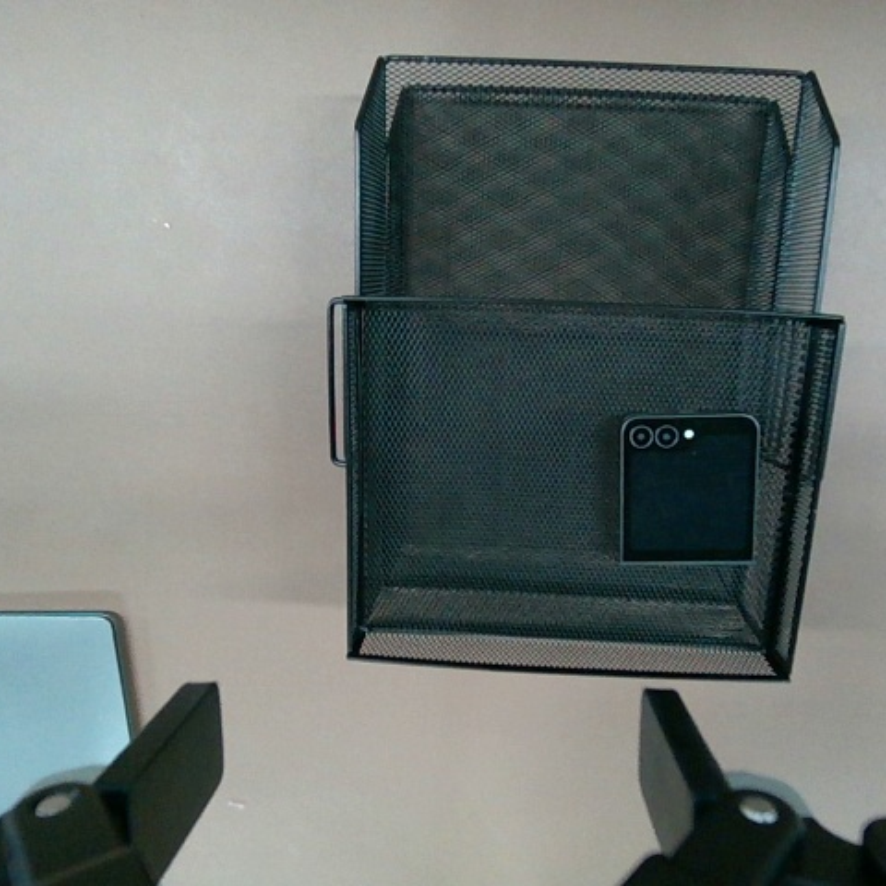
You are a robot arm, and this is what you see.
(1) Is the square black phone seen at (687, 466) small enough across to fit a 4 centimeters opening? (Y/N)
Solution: N.
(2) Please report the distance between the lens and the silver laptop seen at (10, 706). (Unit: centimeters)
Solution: About 58.2 centimeters.
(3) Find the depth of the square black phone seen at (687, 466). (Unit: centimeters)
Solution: About 37.6 centimeters.
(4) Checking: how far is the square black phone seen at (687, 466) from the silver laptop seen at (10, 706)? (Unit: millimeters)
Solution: About 576 millimeters.
